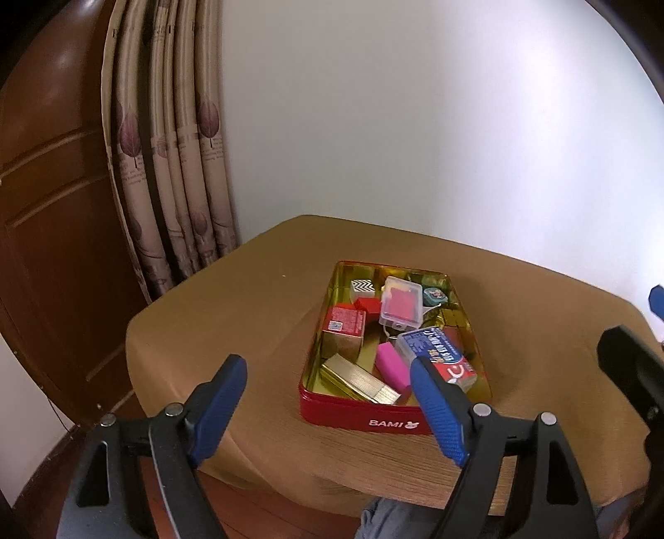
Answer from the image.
Between the patterned curtain at x=174, y=165 and the red box at x=346, y=324, the one more in the foreground is the red box.
Measured point to point, the red box at x=346, y=324 and the red BAMI tin at x=365, y=419 are 113 mm apart.
The brown table at x=233, y=314 has a depth from the camera of 388 mm.
The red BAMI tin at x=365, y=419 has a depth from the camera of 208 mm.
Seen from the camera, the spot at pixel x=237, y=321 lies at a depth of 376 mm.
The camera is separated from the gold bar at x=356, y=379 by 248 mm.
